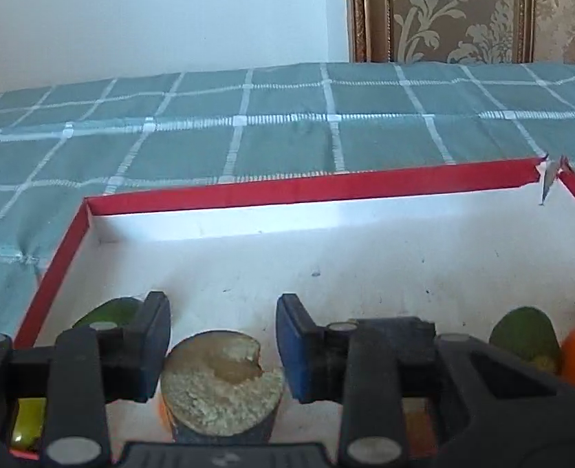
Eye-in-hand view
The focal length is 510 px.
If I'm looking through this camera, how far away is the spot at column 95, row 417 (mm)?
about 69 millimeters
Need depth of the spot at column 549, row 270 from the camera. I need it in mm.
about 278 millimeters
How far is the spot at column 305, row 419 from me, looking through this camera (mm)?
about 212 millimeters
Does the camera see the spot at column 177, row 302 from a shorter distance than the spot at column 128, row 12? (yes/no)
yes
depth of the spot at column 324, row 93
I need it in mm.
about 528 millimeters
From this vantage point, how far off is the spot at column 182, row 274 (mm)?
about 293 millimeters
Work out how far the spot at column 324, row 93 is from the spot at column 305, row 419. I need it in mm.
about 391 millimeters
